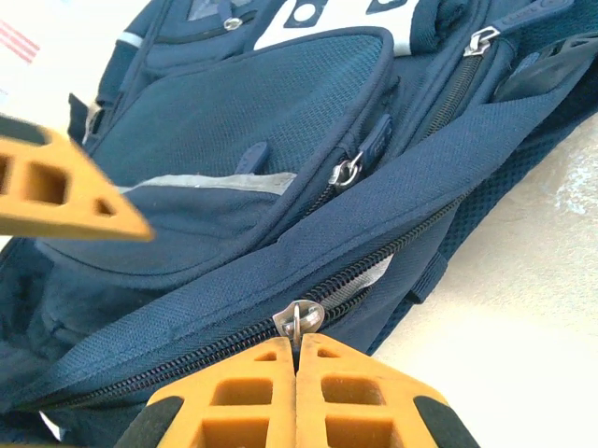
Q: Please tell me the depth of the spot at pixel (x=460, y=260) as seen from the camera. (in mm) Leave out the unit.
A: 218
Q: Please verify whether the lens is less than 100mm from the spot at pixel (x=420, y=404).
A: yep
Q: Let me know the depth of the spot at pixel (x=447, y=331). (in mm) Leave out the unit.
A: 207
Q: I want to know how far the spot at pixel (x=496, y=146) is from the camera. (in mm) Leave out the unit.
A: 117
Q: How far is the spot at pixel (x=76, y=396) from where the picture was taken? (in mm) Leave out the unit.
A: 115
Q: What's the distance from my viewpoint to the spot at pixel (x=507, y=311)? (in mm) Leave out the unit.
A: 199
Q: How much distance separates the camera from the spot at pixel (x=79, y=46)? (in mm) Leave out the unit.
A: 493
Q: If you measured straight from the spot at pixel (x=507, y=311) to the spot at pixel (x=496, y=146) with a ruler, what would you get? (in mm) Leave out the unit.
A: 122
